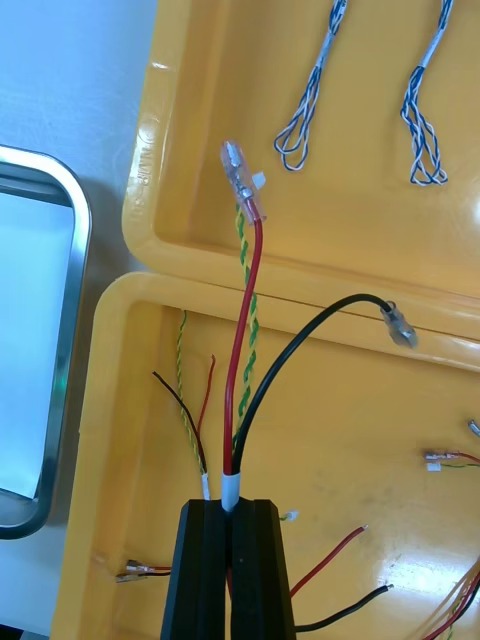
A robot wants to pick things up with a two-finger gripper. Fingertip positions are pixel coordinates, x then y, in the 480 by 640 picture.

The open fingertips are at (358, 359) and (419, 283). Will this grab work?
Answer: Yes

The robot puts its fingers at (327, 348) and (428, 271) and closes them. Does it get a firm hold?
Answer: Yes

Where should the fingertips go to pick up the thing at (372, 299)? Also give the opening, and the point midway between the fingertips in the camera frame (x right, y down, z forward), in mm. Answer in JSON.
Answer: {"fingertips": [[355, 356], [377, 263]], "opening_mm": 43, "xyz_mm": [62, -4, 180]}

